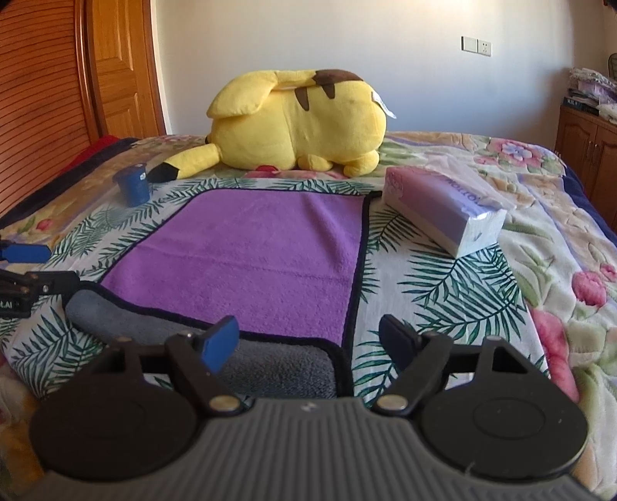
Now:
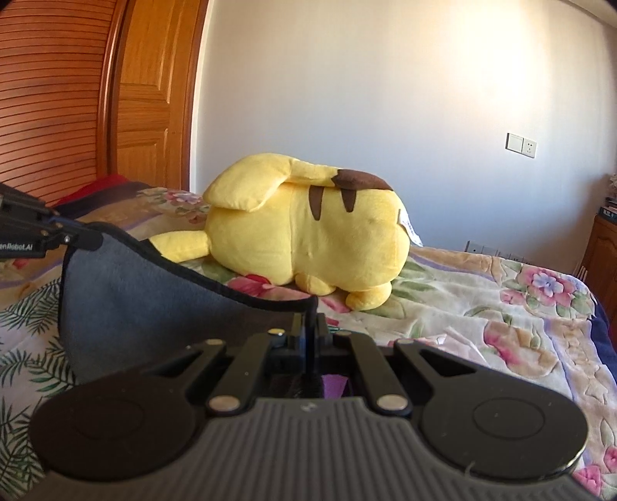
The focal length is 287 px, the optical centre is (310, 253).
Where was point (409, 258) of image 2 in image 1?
[388, 137]
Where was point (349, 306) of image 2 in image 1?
[348, 174]
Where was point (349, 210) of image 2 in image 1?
[331, 97]
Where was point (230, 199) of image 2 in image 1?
[232, 108]
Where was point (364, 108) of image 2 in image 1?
[322, 32]
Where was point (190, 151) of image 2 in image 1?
[162, 108]
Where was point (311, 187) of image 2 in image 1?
[295, 89]
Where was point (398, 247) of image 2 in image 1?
[377, 118]
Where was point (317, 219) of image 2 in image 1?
[307, 110]
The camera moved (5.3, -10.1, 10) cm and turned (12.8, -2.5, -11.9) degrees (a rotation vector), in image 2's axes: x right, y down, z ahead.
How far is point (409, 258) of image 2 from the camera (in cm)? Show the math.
Match in image 1: (388, 137)
Lens distortion: too large to triangulate
Estimated depth ≈ 64.3 cm
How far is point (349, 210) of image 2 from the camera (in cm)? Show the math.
Match in image 1: (331, 97)
Lens distortion: too large to triangulate
Estimated depth ≈ 45.2 cm
